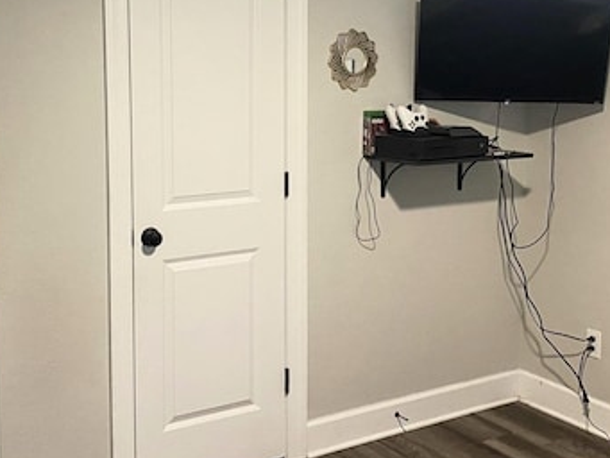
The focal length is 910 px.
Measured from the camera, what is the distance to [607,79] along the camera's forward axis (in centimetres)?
365

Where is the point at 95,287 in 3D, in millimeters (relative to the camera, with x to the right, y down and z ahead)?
(-702, 194, 3040)

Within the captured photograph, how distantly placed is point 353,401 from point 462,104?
1.30 metres

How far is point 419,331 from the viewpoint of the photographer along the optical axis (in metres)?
3.88

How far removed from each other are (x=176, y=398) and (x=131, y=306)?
15.6 inches

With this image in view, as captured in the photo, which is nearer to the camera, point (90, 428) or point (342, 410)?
point (90, 428)

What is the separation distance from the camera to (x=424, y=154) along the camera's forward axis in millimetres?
3449

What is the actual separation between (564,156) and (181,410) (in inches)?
74.9

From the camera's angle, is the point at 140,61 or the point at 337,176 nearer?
the point at 140,61

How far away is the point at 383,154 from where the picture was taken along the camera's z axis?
3494 millimetres

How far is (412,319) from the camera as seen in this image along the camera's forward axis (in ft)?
12.6

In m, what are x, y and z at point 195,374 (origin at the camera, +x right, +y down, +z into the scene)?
(-0.40, 0.52, 3.32)

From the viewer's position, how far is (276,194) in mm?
3381

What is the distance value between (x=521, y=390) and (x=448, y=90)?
149cm

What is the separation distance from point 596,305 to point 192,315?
67.5 inches

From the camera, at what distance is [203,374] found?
131 inches

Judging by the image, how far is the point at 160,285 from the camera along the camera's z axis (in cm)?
318

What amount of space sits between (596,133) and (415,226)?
82 cm

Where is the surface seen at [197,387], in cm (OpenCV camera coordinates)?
(-39, 57, 333)

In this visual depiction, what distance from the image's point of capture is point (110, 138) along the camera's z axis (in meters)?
2.96
